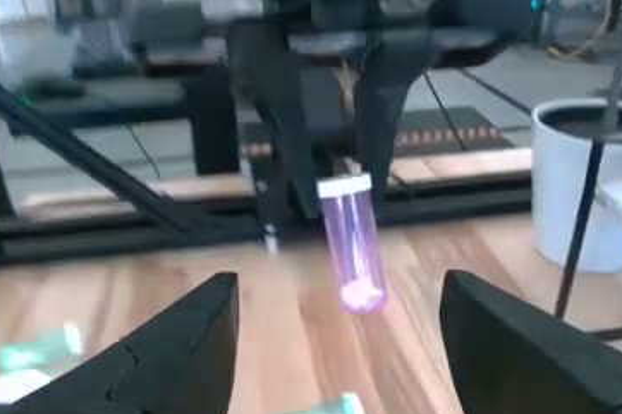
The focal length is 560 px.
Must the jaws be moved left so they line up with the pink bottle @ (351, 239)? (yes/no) no
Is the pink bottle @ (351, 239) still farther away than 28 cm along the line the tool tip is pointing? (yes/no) no
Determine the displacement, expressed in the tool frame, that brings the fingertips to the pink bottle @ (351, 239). right 1.7 cm, down 5.2 cm and forward 13.9 cm
